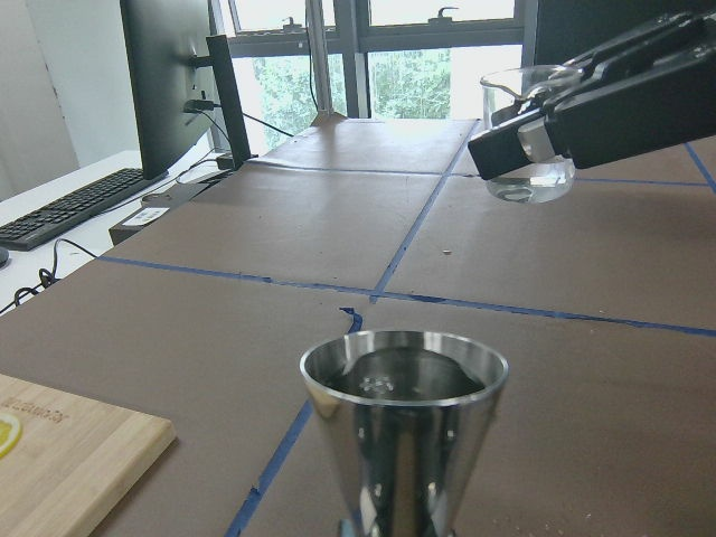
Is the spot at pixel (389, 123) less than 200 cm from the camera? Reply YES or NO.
YES
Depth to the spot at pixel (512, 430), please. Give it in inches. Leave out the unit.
15.2
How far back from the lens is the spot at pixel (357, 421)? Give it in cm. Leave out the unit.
18.5
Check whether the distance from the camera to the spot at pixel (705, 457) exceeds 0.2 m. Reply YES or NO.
YES
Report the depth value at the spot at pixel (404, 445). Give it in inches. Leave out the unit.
7.3
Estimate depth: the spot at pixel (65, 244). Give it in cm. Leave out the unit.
101.5
